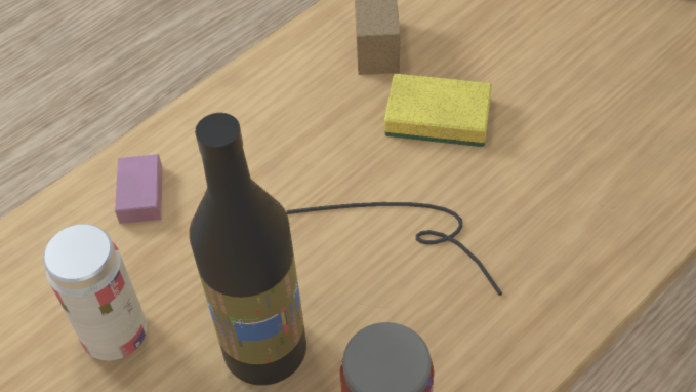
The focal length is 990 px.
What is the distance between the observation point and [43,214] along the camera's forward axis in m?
0.991

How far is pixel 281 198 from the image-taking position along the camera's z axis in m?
0.992

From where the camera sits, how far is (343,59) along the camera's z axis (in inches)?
43.52

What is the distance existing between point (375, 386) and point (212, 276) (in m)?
0.146

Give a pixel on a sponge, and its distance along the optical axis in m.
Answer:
[438, 110], 1.019 m

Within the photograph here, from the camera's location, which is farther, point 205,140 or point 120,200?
point 120,200

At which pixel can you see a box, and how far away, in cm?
(377, 29), 104.7 cm

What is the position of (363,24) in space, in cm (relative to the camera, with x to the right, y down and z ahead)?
(1.6, -18.2, 105.2)

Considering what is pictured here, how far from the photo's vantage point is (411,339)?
0.762 metres

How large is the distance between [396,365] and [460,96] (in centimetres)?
37.1

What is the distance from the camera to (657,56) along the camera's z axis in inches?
42.88

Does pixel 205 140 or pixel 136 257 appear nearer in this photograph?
pixel 205 140

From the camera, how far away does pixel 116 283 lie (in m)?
0.811

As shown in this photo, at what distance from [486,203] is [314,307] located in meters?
0.203

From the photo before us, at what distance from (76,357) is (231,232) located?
277 mm

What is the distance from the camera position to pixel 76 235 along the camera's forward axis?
0.807 metres

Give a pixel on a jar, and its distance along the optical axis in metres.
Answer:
[386, 387], 0.739 metres

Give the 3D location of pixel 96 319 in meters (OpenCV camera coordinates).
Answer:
(-0.210, 0.103, 0.826)

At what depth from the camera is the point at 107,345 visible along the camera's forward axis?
0.862 metres
